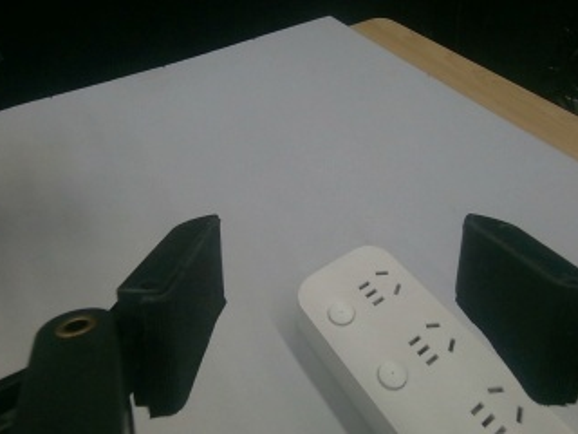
I'd like the distance from the camera to point (x=22, y=297). Report lengths in centimeters. Use a full sentence.
Answer:
From the lens, point (x=22, y=297) is about 26.9 centimeters away.
Camera-to-strip at (x=405, y=353) range? Report lengths in centimeters. Use a full sentence.
Answer:
Judging by eye, the strip at (x=405, y=353) is 20.2 centimeters from the camera.
How far away does point (x=199, y=49) sit from the point where this was shot? Report lengths in centimeters. Use a full sentence.
Answer:
The z-distance from the camera to point (x=199, y=49) is 53.7 centimeters.
Depth order question: does point (x=253, y=152) come after point (x=542, y=257) going away from the camera?
Answer:
yes
